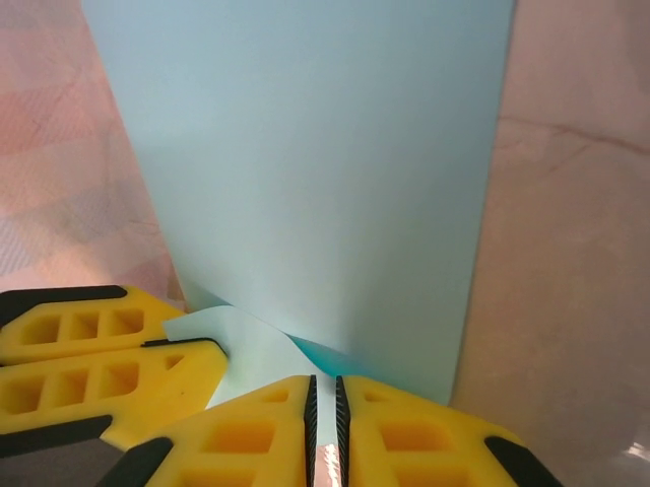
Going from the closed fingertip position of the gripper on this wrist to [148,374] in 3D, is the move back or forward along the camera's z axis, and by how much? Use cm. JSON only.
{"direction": "forward", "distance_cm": 2.2}

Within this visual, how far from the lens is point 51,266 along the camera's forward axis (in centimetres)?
26.0

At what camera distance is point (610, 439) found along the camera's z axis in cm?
6.4

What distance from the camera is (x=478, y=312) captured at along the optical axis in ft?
0.226

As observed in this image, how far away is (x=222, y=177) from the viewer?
9.8 cm

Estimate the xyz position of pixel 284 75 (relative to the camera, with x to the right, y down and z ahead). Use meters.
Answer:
(-0.006, -0.031, 0.073)

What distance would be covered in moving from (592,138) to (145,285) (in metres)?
0.160

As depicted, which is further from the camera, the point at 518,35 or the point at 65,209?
the point at 65,209

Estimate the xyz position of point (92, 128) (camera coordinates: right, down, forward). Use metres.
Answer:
(-0.076, -0.039, 0.132)

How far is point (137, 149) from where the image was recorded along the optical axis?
120 millimetres

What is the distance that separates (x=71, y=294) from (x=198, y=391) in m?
0.053

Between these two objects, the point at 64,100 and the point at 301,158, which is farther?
the point at 64,100

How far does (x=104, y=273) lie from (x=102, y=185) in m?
0.064

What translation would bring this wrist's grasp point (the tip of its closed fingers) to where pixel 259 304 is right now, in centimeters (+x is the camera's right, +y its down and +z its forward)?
(-1.9, -1.8, 2.1)

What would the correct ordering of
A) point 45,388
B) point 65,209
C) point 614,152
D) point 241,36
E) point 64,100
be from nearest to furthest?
point 614,152 < point 241,36 < point 45,388 < point 64,100 < point 65,209

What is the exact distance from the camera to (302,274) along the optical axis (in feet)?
0.312

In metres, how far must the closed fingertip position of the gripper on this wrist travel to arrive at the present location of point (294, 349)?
0.021

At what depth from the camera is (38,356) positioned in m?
0.114

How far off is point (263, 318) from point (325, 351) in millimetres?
23

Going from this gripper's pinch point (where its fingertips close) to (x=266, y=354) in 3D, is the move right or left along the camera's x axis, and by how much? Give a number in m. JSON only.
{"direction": "left", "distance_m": 0.018}

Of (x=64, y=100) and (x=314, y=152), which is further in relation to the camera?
(x=64, y=100)

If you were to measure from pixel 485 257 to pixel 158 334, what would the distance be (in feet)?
0.337

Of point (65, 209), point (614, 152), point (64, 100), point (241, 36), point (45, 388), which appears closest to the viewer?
point (614, 152)

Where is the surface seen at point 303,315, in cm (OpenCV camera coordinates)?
(-0.4, 1.8, 10.2)

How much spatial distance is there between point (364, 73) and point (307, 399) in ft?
0.200

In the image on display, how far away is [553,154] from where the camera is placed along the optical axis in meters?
0.051

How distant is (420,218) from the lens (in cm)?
6.8
